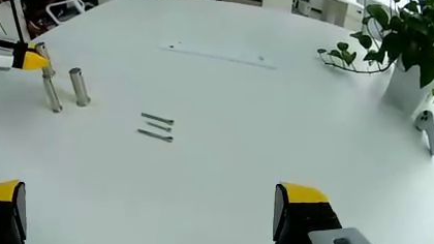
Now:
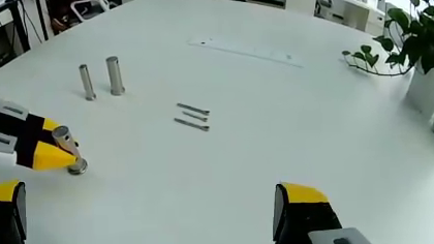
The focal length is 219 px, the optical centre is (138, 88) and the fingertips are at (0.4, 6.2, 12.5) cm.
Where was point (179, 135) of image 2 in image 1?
[142, 147]
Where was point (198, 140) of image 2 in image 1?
[161, 152]
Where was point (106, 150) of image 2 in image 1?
[70, 164]
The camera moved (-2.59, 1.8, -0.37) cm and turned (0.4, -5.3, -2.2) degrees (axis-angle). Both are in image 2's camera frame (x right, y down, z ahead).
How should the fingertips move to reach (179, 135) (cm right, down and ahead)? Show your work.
Same point in image 1: (142, 147)
Lens distortion: too large to triangulate
Estimated depth ≈ 28.2 cm
Right of the camera = (x - centre x) · depth / focal length = (179 - 138) · 28.2 / 219 = 5.3 cm
Down from the camera = (y - centre y) · depth / focal length = (135 - 88) · 28.2 / 219 = 6.1 cm
From the fingertips = (right, down, depth) - fingertips = (5.3, 6.1, 28.2) - (0.4, 6.2, 12.5) = (4.9, -0.1, 15.7) cm
Between the fingers? no
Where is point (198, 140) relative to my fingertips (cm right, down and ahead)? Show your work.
Same point in image 1: (161, 152)
Lens distortion: too large to triangulate
Estimated depth ≈ 27.0 cm
Right of the camera ≈ 7.8 cm
Down from the camera ≈ 6.6 cm
From the fingertips = (right, down, depth) - fingertips = (7.8, 6.6, 27.0) - (0.4, 6.2, 12.5) = (7.4, 0.4, 14.5) cm
Between the fingers? no
